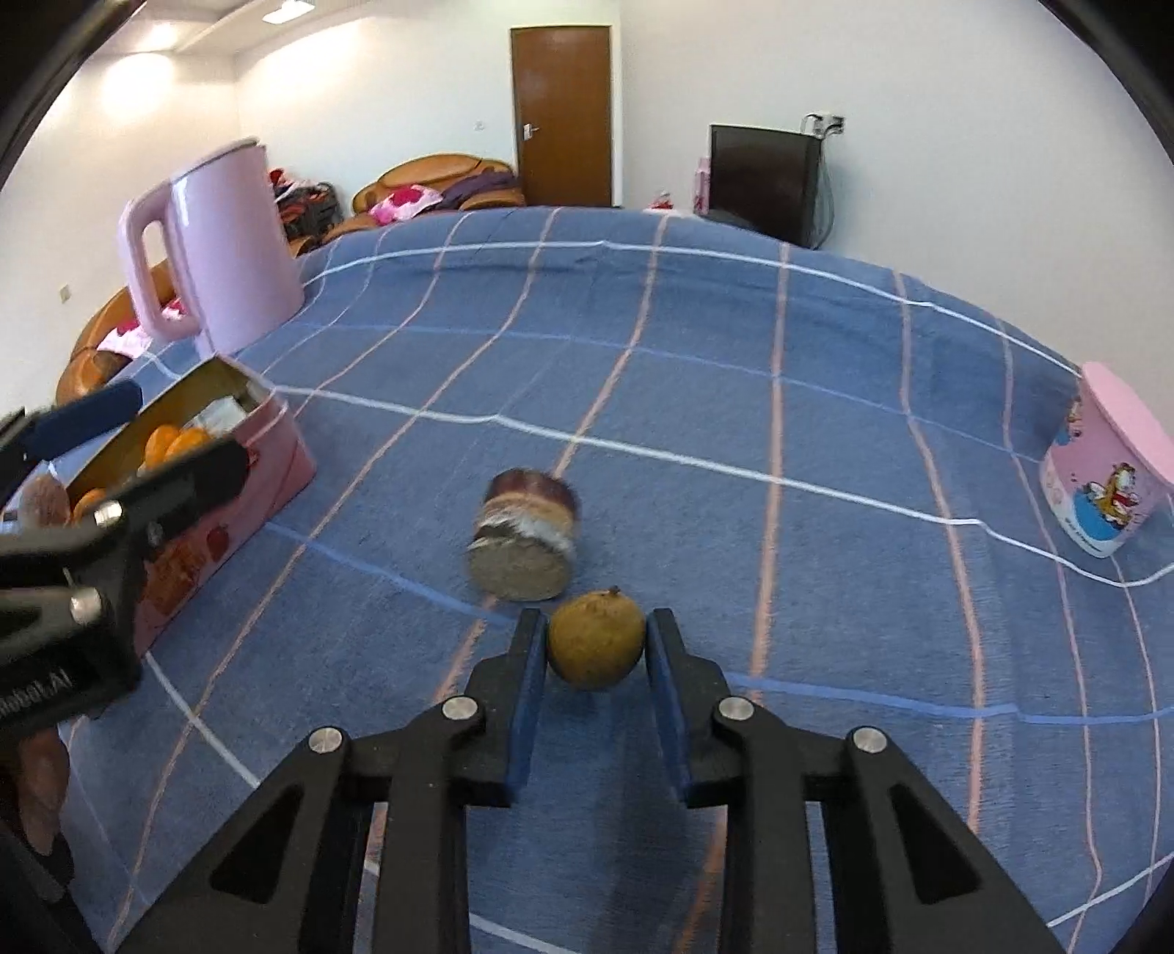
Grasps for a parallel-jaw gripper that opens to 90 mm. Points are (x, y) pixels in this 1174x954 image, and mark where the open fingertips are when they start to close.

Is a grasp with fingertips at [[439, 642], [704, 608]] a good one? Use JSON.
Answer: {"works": false, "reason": "misses"}

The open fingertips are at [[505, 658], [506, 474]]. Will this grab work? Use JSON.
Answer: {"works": true}

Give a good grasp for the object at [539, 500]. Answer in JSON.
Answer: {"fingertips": [[457, 548], [611, 552]]}

